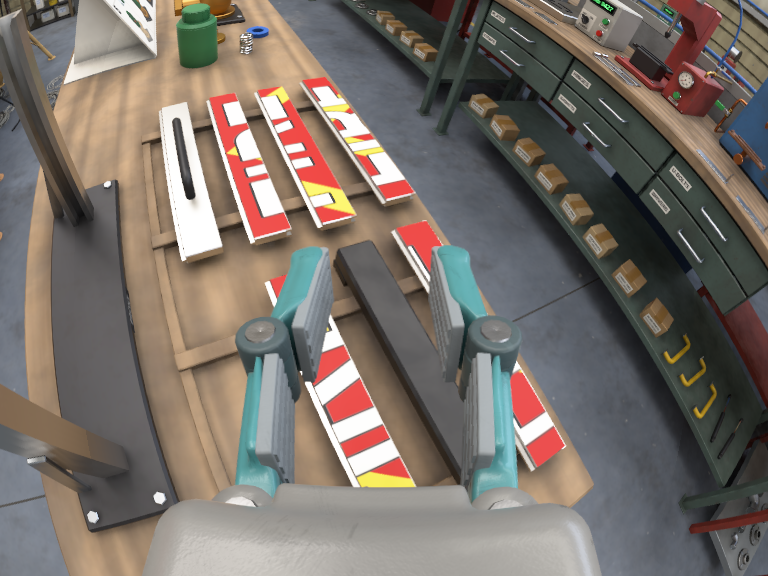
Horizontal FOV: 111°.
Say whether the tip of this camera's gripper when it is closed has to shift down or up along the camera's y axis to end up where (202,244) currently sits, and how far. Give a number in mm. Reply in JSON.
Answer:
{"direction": "up", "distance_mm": 46}

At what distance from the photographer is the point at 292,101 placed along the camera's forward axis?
545 mm

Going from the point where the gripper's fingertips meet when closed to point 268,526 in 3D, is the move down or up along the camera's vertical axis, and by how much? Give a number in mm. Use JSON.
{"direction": "down", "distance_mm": 32}

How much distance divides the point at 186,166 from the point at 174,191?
37 millimetres

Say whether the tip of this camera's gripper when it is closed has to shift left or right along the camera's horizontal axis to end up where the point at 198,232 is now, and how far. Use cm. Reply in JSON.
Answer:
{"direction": "left", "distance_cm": 18.6}

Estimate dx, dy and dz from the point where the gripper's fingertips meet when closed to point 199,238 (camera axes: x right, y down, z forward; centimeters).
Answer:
(-18.3, -5.2, 22.7)

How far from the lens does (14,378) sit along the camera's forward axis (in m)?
0.928

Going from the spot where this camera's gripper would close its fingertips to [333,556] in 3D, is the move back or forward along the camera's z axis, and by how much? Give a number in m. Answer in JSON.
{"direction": "back", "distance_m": 0.092}

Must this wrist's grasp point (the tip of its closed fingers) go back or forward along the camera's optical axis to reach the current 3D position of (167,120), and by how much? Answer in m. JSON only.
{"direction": "forward", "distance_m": 0.310}

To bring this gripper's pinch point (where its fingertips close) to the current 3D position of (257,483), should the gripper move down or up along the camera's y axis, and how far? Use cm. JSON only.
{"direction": "down", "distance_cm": 3.9}

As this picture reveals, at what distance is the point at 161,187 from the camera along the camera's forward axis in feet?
1.357

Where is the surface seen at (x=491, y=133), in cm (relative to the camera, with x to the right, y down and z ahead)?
(51.7, -74.3, 175.5)

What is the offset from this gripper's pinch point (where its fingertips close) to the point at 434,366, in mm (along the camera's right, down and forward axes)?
(45, 65, 199)

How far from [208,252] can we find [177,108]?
0.875 ft

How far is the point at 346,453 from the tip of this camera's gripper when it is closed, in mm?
200

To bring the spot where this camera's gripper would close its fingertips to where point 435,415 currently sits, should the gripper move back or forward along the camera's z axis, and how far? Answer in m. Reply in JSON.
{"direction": "forward", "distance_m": 0.176}

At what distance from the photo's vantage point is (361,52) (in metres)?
2.410

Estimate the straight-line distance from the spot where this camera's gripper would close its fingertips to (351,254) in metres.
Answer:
0.247

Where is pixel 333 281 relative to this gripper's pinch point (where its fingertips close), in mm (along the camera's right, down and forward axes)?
(-49, -10, 259)

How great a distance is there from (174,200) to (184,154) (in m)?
0.052
